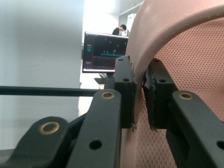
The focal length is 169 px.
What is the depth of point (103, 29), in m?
4.955
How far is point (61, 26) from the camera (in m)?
1.373
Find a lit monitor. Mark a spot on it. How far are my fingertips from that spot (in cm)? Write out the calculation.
Where the fingertips would meet: at (141, 84), depth ≈ 11.2 cm
Lit monitor: at (102, 53), depth ≈ 152.8 cm
Ahead = object depth − fingertip depth = 152.8 − 11.2 = 141.6 cm
Right of the fingertips ≈ -21.1 cm
Down from the fingertips ≈ -19.7 cm
Total distance = √(ahead² + right² + down²) = √(141.6² + (-21.1)² + (-19.7)²) = 144.5 cm
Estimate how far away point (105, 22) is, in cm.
493.2
